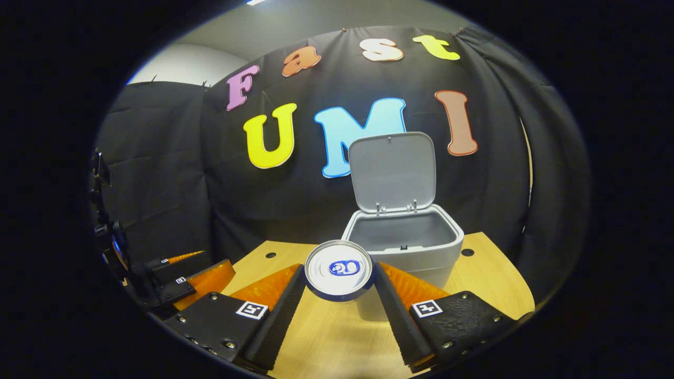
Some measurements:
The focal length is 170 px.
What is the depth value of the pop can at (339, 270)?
13.0 cm.
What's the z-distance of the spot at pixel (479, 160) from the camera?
47.1 cm.
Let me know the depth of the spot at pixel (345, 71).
49.9 cm.
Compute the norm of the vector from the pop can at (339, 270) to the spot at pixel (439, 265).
16.4 cm.
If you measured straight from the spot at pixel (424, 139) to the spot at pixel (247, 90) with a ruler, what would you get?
88.8 cm.
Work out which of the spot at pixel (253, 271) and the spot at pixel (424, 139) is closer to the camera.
The spot at pixel (424, 139).
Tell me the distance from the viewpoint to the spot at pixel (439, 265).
19.3 cm.
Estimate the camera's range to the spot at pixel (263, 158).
66.1 cm.
